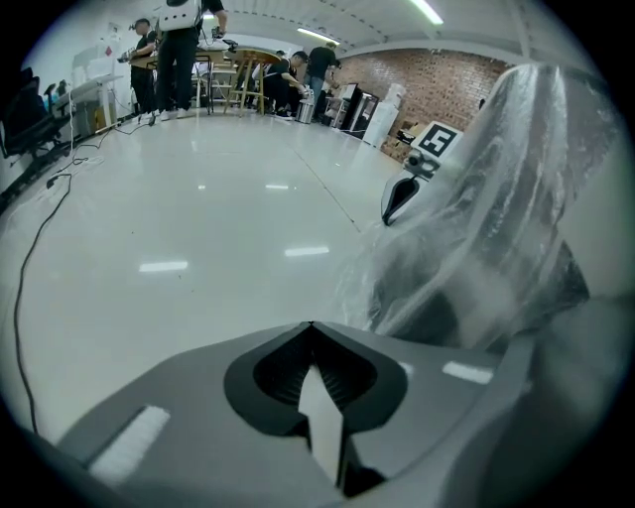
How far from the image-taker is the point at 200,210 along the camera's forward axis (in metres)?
0.212

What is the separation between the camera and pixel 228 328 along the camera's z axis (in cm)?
12.8

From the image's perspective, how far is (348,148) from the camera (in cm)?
106.7

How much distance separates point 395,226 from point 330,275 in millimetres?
139

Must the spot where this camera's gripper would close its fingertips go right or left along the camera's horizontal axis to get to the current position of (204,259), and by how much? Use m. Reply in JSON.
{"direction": "left", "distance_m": 0.145}

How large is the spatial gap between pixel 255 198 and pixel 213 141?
487 mm

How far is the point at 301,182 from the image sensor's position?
1.204 ft

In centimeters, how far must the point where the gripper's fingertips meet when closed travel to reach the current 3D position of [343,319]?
7.2

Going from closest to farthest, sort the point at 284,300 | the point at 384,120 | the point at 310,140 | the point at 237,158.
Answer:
1. the point at 284,300
2. the point at 237,158
3. the point at 310,140
4. the point at 384,120

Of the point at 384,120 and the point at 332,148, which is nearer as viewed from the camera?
the point at 332,148

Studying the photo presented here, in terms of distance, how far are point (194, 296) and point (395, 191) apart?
13.10 inches

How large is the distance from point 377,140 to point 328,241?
10.190 feet

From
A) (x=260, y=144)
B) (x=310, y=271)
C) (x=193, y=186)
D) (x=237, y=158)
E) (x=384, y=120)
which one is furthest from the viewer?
(x=384, y=120)

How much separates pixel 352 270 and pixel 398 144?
2710mm

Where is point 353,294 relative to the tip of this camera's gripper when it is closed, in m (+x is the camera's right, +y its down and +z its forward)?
(0.047, 0.005, 0.086)

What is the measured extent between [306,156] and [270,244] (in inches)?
19.81

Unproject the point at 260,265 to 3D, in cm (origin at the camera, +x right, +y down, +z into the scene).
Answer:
(-6.8, 1.8, 18.5)

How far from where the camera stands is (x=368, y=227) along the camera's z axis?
314 millimetres

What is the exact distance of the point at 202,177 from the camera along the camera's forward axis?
0.276 m

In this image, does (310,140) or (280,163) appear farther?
(310,140)

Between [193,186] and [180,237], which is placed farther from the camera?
[193,186]

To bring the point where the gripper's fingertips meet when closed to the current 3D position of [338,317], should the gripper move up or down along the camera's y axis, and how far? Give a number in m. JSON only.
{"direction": "down", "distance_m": 0.027}

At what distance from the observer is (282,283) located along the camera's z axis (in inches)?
7.02

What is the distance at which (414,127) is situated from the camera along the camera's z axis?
1596mm

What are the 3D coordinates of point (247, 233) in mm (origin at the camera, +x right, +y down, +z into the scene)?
(-98, -27, 212)

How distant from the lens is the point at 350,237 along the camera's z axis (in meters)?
0.274

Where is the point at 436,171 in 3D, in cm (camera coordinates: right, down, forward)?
(19.4, -12.7, 18.0)
